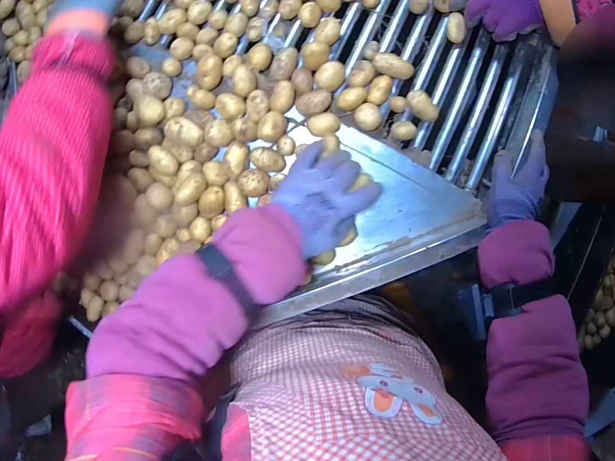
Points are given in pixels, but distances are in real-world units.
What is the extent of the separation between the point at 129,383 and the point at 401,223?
37.4 centimetres

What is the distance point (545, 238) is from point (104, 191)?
589 mm

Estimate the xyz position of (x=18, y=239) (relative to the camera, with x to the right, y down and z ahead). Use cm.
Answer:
(-21.3, 0.4, 19.3)

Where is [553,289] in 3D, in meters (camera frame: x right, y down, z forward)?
(0.602, 0.130, 0.681)

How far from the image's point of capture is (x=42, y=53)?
0.246 m

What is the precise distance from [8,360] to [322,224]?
1.889 ft

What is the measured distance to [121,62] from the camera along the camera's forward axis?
428mm

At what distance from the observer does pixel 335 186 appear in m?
0.382

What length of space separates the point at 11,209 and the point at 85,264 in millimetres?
331

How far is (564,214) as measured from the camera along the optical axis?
78.8cm

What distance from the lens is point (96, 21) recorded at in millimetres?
291

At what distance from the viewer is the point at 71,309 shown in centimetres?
59.3

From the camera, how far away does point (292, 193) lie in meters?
0.372

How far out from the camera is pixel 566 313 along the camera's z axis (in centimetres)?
29.0

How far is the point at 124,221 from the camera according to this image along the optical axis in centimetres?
45.6

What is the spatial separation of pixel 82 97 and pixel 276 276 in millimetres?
253

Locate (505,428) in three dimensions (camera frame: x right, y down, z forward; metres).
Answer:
(0.199, 0.185, 0.257)

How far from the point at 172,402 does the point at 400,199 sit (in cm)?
36.5
